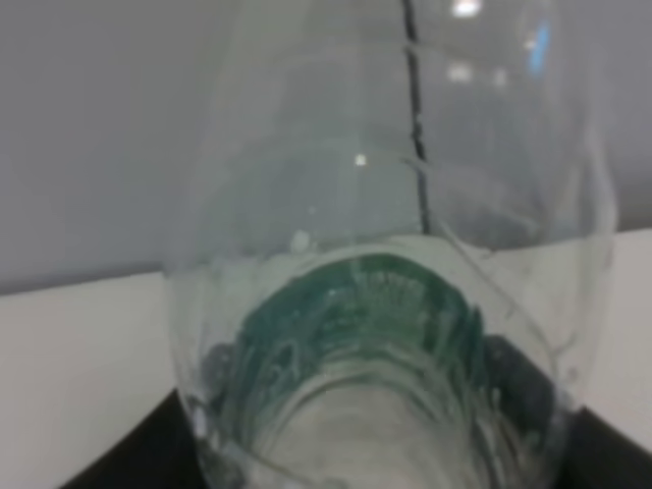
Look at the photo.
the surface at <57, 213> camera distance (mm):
354
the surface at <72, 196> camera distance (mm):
347
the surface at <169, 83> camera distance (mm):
300
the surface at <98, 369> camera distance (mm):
264
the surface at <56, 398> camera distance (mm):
255
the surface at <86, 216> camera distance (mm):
354
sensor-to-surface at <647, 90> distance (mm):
305
